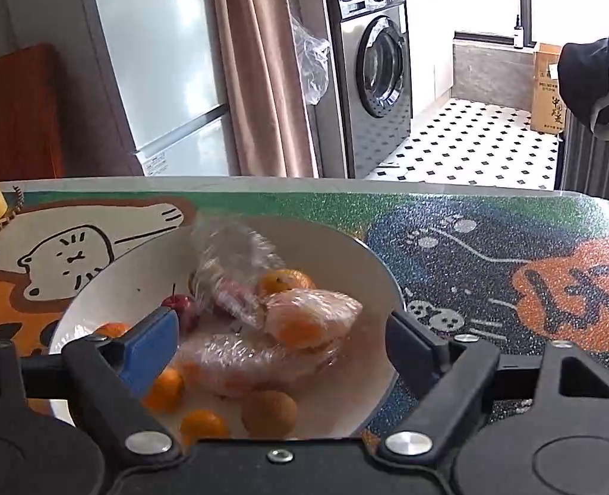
Operator: Range to the surface at (218, 78) in inches?
Robot: 43.0 inches.
Operator: How far away does the surface at (151, 189) sit from the point where this was shot in inches?
Robot: 18.0 inches.
Operator: What's the distance to the surface at (521, 71) from the camera position in inches?
Robot: 84.8 inches.
Operator: Could you figure out which of the surface at (28, 344) and the surface at (6, 15) is farther away?
Robot: The surface at (6, 15).
Operator: Where along the depth axis is the surface at (602, 306), counting from the camera in inches?
Robot: 9.7 inches.
Operator: what depth is the surface at (131, 273) at
[inches]
Robot: 11.4 inches.
